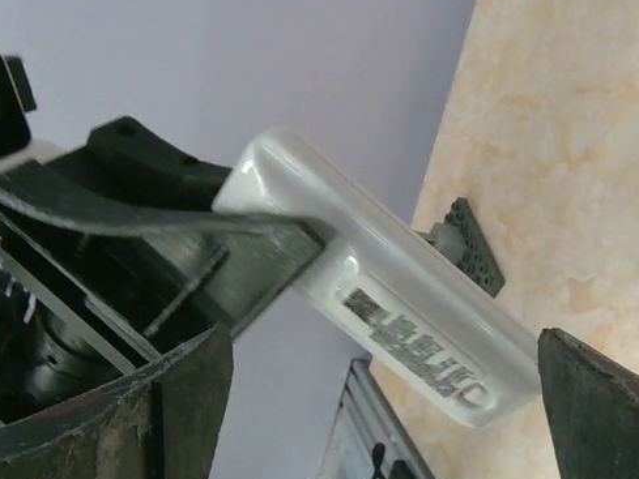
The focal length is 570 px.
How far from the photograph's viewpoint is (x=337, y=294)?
0.196m

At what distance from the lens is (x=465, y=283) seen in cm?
18.6

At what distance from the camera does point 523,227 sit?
482 mm

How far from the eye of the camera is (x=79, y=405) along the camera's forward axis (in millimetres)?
98

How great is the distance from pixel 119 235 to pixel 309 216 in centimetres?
6.7

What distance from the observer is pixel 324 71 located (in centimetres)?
68.4

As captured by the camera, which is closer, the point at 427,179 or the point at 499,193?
the point at 499,193

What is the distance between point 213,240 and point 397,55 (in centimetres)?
56.2

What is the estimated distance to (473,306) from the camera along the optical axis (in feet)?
0.602

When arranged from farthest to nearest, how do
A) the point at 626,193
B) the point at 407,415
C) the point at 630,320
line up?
1. the point at 407,415
2. the point at 626,193
3. the point at 630,320

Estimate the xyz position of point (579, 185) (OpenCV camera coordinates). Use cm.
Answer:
(20.4, -4.3, 42.2)

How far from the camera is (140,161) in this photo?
240mm

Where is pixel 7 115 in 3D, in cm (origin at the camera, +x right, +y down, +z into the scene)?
(-12.6, -5.0, 25.1)

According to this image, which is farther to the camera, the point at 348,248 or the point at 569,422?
the point at 348,248

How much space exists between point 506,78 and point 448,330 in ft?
1.448

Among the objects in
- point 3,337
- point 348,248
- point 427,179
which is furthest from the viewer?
point 427,179

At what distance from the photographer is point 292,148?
0.605 feet

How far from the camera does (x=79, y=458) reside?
8.0 centimetres

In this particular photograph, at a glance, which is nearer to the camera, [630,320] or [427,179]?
[630,320]

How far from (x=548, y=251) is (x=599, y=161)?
0.083m

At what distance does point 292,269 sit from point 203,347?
6.2 cm

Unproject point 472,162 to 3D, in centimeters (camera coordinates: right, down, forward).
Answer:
(16.4, -8.2, 59.0)

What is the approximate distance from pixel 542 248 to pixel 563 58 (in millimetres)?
168
